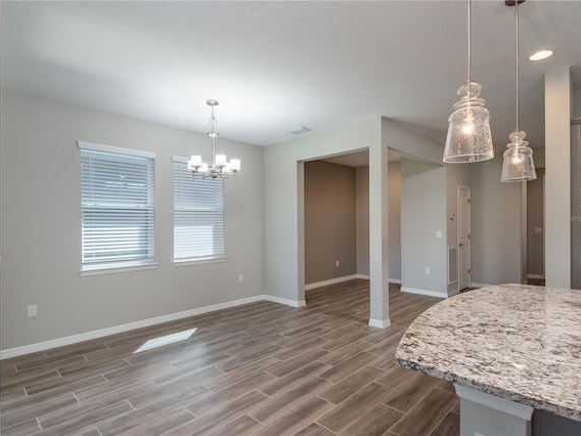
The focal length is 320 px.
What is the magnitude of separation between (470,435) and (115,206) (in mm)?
4128

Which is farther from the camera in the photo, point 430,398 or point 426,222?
point 426,222

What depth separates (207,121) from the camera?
14.1 feet

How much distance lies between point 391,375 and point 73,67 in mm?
3962

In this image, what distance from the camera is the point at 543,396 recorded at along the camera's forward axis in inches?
34.8

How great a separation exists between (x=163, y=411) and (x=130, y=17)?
9.15 feet

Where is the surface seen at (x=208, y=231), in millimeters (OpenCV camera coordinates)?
(-1308, 219, 4999)

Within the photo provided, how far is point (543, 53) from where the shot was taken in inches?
107

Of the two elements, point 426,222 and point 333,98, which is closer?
point 333,98

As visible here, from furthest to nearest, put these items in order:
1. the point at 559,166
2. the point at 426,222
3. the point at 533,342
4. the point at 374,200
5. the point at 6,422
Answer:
1. the point at 426,222
2. the point at 374,200
3. the point at 559,166
4. the point at 6,422
5. the point at 533,342

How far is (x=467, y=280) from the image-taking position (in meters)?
6.70

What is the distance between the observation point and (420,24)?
2.26 meters

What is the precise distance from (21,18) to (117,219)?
7.86 ft

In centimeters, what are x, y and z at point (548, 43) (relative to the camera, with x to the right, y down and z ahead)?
(199, -134, 256)

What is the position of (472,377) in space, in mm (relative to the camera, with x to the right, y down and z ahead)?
(546, 481, 994)

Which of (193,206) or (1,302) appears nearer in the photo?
(1,302)

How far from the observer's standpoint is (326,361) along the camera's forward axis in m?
3.20

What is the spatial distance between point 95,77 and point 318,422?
350 cm

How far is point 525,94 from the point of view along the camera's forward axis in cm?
360

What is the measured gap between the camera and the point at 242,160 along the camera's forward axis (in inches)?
213

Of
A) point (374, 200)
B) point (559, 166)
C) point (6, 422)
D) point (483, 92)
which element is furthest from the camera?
point (374, 200)

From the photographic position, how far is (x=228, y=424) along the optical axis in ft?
7.20

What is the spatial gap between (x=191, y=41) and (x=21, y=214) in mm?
2621
